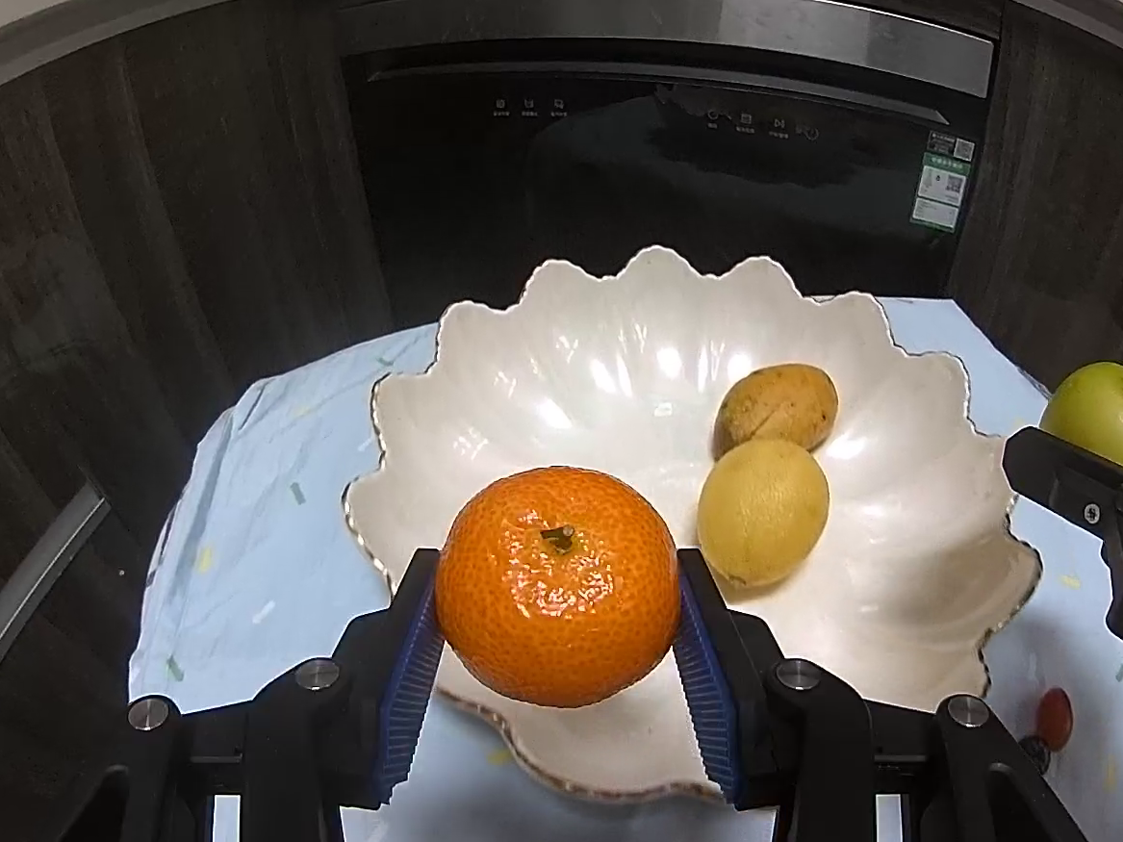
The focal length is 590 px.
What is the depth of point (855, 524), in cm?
25.6
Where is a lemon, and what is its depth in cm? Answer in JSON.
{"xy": [763, 507], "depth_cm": 21.2}
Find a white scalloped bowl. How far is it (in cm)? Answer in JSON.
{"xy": [613, 372], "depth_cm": 32.0}
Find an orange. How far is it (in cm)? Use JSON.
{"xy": [554, 576], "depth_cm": 9.1}
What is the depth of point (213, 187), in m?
0.437
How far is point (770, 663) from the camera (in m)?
0.077
